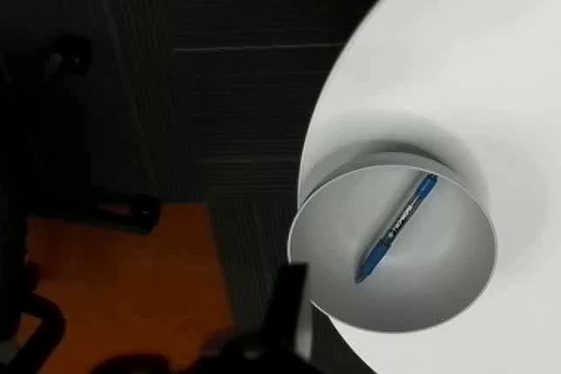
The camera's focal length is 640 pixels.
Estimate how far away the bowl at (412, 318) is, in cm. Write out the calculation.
Real span ≈ 15.4 cm
Edge pixels: (354, 169), (434, 325)
Span in pixels = √((434 - 354)² + (325 - 169)²) = 175 px
Distance from the camera = focal length · real span / span in pixels = 640 · 15.4 / 175 = 56.3 cm
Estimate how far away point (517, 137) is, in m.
0.530
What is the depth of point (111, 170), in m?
1.394
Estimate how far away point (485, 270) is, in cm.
52.7
